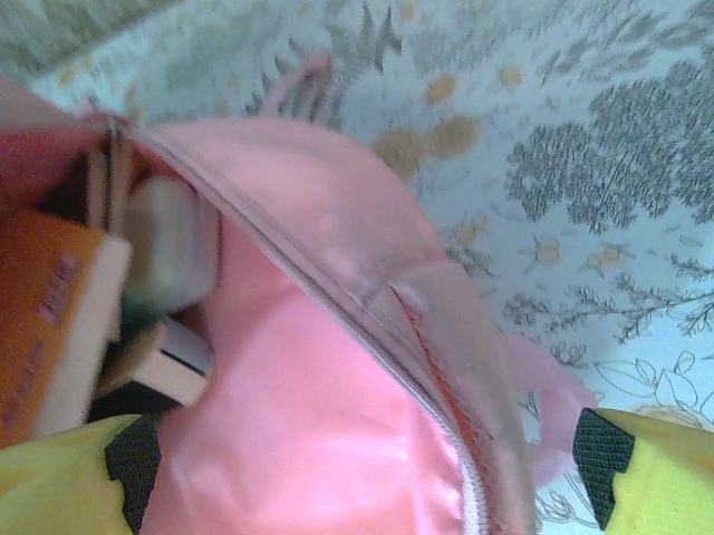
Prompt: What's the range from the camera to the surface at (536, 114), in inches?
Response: 10.1 in.

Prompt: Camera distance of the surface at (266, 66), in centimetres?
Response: 38.7 cm.

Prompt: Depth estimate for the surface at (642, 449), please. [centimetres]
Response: 7.3 cm.

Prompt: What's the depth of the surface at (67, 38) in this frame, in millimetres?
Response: 595 mm.

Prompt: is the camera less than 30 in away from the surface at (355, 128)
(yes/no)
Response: Yes.

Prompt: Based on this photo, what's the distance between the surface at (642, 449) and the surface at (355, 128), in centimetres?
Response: 28.4 cm.

